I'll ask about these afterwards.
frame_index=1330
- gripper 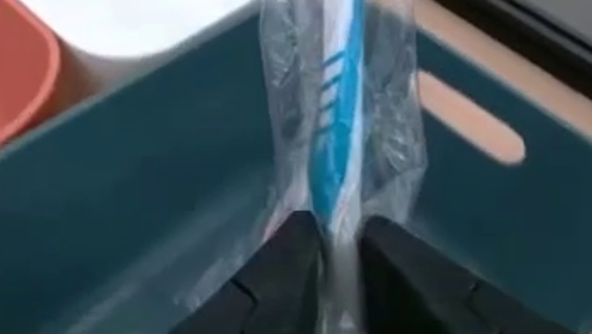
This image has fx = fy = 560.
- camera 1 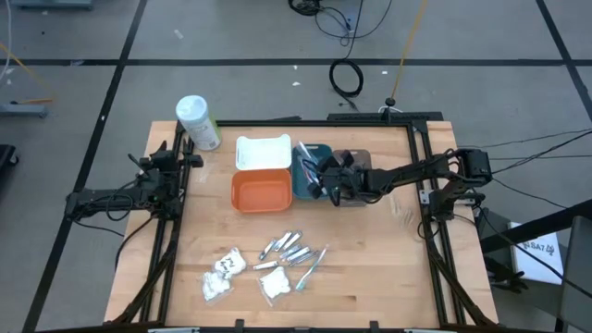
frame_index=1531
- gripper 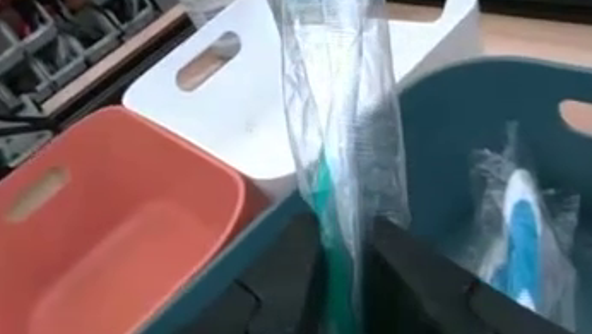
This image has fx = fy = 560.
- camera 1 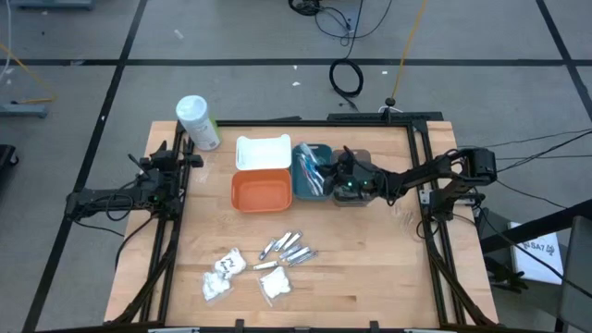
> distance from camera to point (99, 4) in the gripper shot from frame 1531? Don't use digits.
Two hundred three centimetres.
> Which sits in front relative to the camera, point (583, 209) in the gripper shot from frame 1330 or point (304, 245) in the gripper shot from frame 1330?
Point (304, 245) in the gripper shot from frame 1330.
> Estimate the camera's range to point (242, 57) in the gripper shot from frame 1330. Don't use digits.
Nineteen centimetres.
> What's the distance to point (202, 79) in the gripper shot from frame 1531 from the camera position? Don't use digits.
Thirty-eight centimetres.
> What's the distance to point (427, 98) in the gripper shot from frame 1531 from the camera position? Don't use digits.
Twenty-two centimetres.
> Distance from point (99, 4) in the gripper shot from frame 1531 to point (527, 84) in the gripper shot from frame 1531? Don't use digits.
Two hundred eight centimetres.
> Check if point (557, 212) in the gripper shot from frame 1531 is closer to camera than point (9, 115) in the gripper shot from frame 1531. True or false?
True.
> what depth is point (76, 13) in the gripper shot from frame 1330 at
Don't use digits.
Twenty-nine centimetres.
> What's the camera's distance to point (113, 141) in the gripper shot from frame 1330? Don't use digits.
Seventeen centimetres.
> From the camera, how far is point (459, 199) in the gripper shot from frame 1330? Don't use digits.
Twenty-one centimetres.
